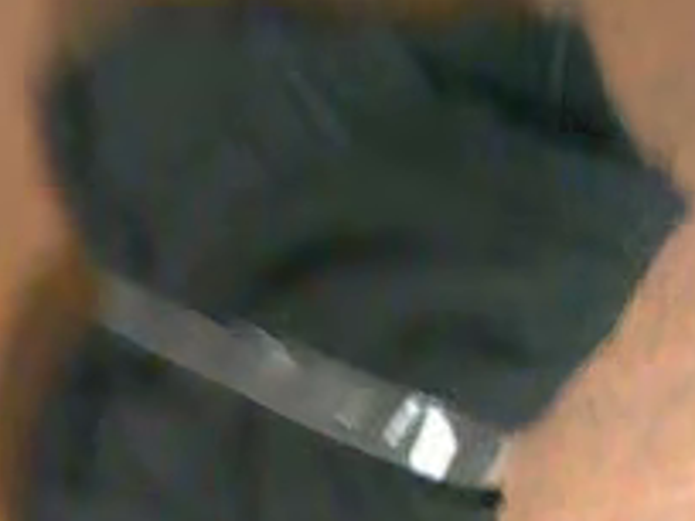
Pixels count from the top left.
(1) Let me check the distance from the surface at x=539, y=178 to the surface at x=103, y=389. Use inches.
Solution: Approximately 5 inches.
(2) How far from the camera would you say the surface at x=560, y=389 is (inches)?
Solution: Approximately 11 inches.
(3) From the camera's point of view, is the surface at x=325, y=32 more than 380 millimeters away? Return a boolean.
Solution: False
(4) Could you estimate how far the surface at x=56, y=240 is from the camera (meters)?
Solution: Approximately 0.29 meters.
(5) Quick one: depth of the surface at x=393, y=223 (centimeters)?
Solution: Approximately 27 centimeters.
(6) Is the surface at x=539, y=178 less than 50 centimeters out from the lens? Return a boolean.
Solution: True
